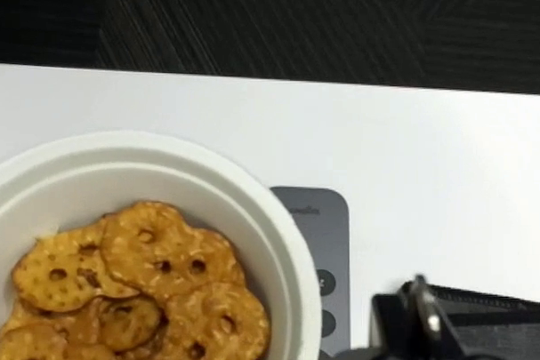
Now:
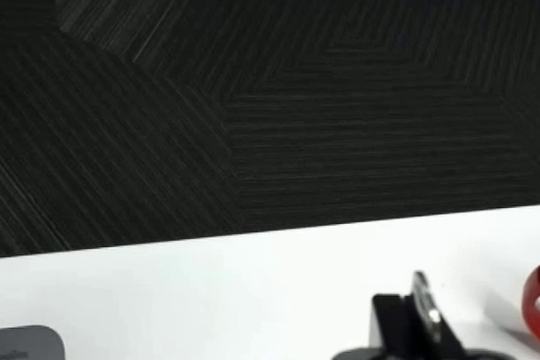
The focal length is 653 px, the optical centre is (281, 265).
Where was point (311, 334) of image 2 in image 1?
out of view
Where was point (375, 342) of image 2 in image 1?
on the gripper
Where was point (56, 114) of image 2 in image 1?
[263, 17]
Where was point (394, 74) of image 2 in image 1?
out of view
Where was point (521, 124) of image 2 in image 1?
out of view
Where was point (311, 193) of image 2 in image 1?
hidden
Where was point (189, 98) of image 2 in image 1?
[391, 15]
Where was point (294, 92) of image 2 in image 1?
[498, 19]
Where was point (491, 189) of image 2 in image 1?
out of view
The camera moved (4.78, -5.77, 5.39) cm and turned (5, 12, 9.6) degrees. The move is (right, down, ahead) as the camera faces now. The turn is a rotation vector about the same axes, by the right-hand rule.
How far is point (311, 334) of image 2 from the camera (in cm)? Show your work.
Same point in image 1: out of view, so can't triangulate
Depth by eye ~ 31.3 cm
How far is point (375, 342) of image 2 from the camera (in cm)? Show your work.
Same point in image 1: it moves with the camera, so can't triangulate
Depth by eye ~ 14.9 cm
